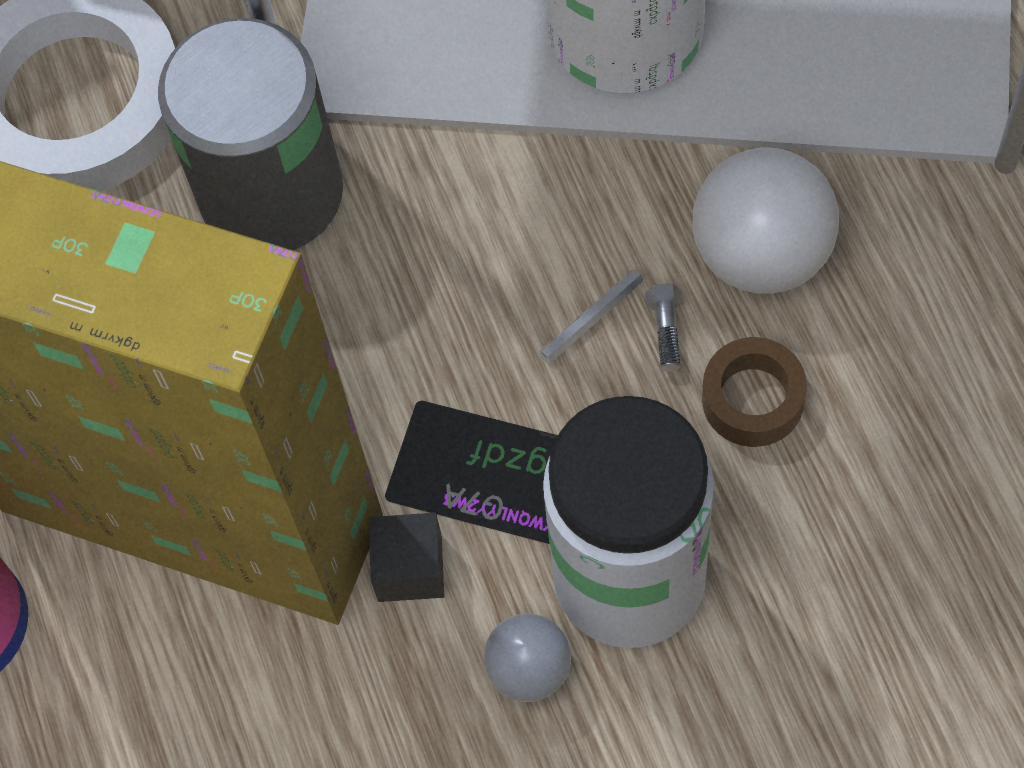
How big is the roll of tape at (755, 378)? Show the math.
Real size ≈ 5.2 cm
Endpoints: (746, 445), (761, 338)
Size in the image = √((761 - 746)² + (445 - 338)²) = 108 px
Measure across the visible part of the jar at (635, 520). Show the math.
Real size ≈ 6.8 cm
Endpoints: (548, 529), (710, 513)
Size in the image = √((710 - 548)² + (529 - 513)²) = 163 px
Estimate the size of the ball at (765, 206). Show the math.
Real size ≈ 6.9 cm
Endpoints: (765, 148), (765, 293)
Size in the image = 293 - 148 = 145 px
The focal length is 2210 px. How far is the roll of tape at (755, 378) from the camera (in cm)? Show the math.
Distance from the camera = focal length · real size / size in the image = 2210 · 5.2 / 108 = 106.4 cm
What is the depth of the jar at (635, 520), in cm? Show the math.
Distance from the camera = focal length · real size / size in the image = 2210 · 6.8 / 163 = 92.2 cm
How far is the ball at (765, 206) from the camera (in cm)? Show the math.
Distance from the camera = focal length · real size / size in the image = 2210 · 6.9 / 145 = 105.2 cm
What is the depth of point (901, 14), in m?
1.136
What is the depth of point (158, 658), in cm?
102.7
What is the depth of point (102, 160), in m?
1.107
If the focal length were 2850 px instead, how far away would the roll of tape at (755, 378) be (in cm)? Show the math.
Distance from the camera = focal length · real size / size in the image = 2850 · 5.2 / 108 = 137.2 cm
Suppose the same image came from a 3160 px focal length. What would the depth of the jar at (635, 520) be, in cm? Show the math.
Distance from the camera = focal length · real size / size in the image = 3160 · 6.8 / 163 = 131.8 cm
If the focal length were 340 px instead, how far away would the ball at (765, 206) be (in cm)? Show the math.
Distance from the camera = focal length · real size / size in the image = 340 · 6.9 / 145 = 16.2 cm
